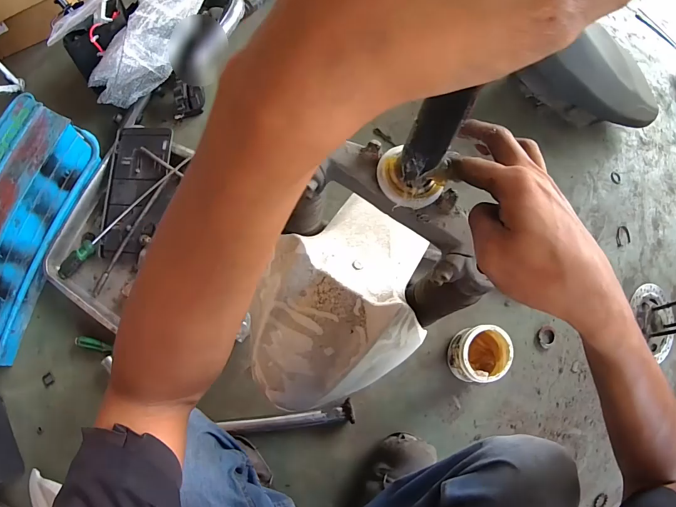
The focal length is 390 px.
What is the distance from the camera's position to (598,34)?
2.235 feet

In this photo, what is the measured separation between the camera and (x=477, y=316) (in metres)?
0.75

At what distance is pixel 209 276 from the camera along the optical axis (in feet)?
0.52

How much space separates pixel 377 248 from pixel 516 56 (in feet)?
1.18

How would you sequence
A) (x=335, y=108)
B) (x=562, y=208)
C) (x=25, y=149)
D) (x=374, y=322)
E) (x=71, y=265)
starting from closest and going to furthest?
(x=335, y=108)
(x=562, y=208)
(x=374, y=322)
(x=25, y=149)
(x=71, y=265)

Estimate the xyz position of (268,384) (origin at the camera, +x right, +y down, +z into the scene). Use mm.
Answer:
(-95, 177, 497)

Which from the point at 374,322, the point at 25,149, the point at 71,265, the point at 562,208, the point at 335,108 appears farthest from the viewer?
the point at 71,265

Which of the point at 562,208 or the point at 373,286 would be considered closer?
the point at 562,208

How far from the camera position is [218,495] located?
264 millimetres

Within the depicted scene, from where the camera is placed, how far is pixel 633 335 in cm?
18.9

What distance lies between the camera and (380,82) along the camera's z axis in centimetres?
10.0

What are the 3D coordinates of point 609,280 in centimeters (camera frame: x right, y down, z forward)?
(16.3, 1.8, 19.1)

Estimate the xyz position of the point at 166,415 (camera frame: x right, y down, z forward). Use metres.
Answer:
(-0.117, 0.111, 0.229)

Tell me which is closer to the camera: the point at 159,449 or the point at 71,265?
the point at 159,449

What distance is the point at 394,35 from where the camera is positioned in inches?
3.49

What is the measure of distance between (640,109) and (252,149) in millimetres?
1113

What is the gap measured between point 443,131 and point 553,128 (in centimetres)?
84.9

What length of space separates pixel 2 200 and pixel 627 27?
89.54 inches

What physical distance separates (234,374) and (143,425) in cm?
46.1

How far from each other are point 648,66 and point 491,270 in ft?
5.55

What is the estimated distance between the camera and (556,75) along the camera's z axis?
0.68 m

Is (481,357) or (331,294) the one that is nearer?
(331,294)

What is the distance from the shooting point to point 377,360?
17.23 inches
